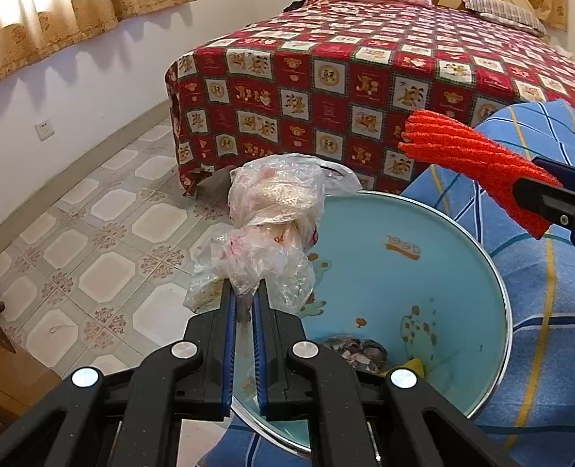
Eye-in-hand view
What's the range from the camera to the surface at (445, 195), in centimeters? 38.4 cm.
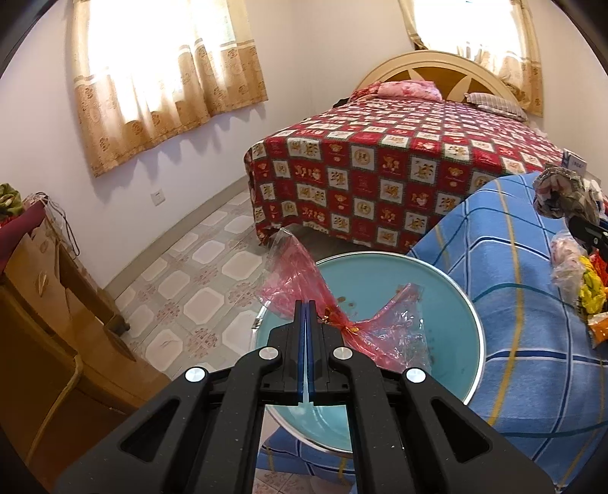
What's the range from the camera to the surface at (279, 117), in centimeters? 206.0 cm.
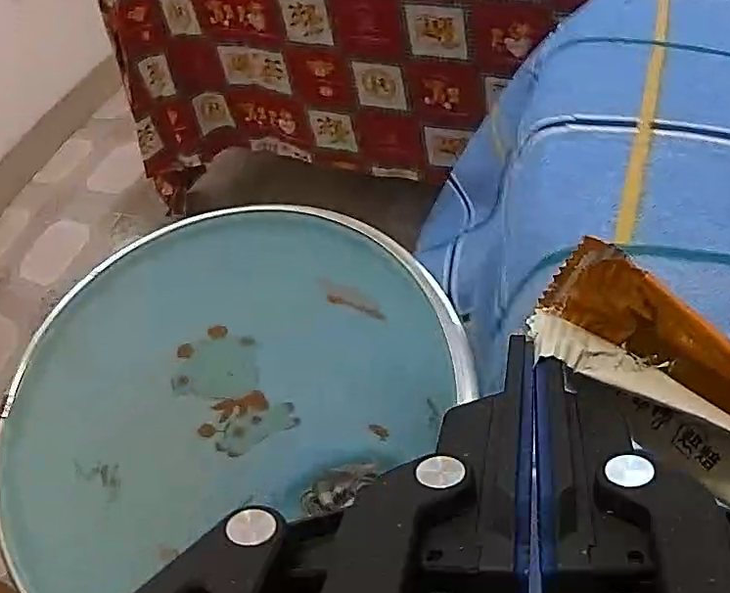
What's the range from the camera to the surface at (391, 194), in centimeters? 113.5 cm.
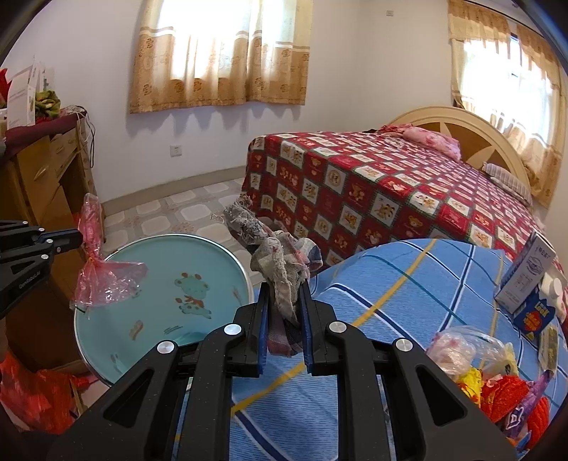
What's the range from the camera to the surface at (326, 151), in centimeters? 73.9 cm.
